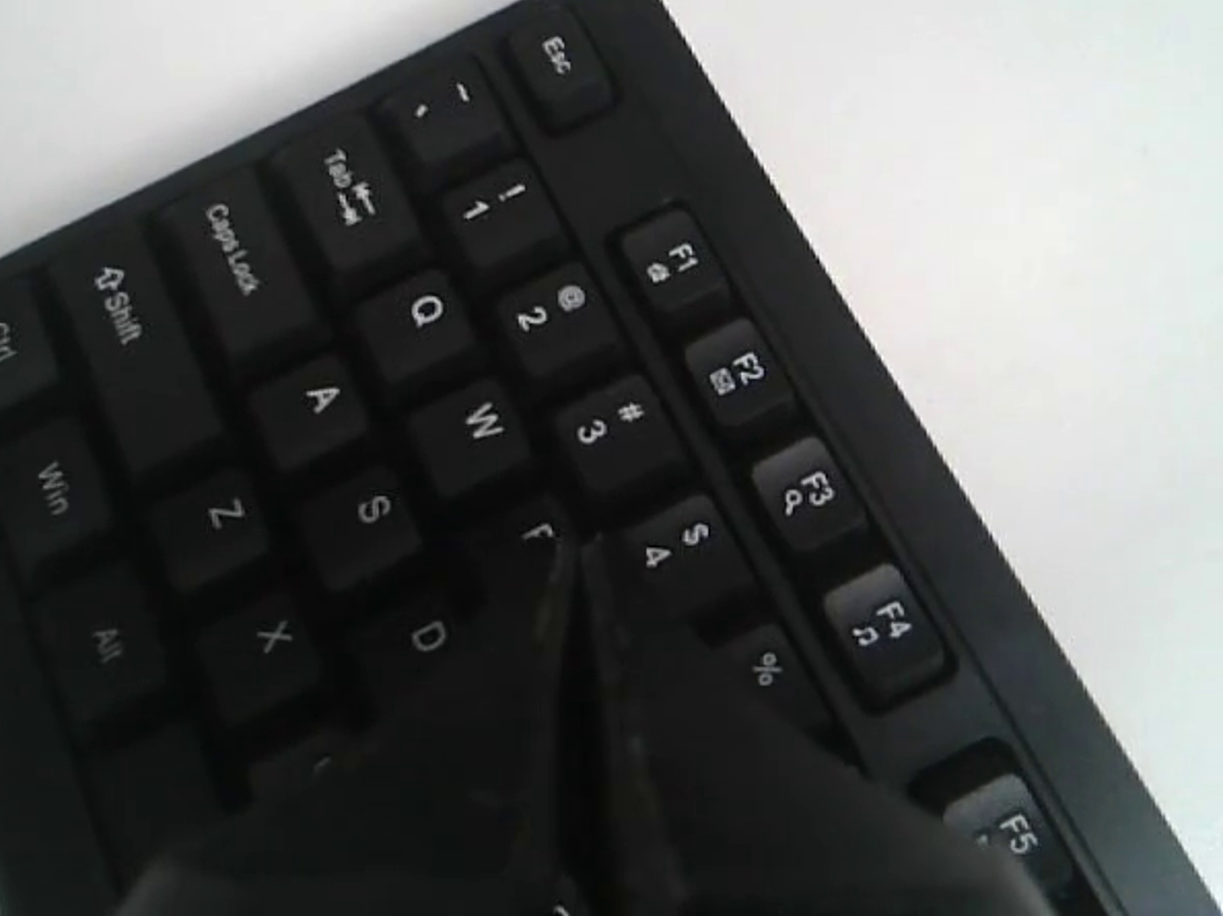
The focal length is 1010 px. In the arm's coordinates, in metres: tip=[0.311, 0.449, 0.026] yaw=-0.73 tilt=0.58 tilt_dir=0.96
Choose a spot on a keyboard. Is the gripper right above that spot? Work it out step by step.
Keyboard: pixel (497, 303)
Where the gripper would land: (580, 661)
Offset right in the image: about -0.013 m
Offset up in the image: about 0.050 m
Image right, in the arm's axes = (cos(yaw), sin(yaw)) = (cos(-0.73), sin(-0.73)) = (0.745, -0.667)
Image up, in the arm's axes = (-sin(yaw), cos(yaw)) = (0.667, 0.745)
Move = offset right * image right + offset up * image up = -0.013 * (0.745, -0.667) + 0.050 * (0.667, 0.745) = (0.024, 0.046) m
Goal = tip + move = (0.311, 0.449) + (0.024, 0.046) = (0.335, 0.495) m
Distance to move = sqrt(0.024^2 + 0.046^2) = 0.052 m
Lined up (within 0.02 m)? 0.052 >= 0.02, so no
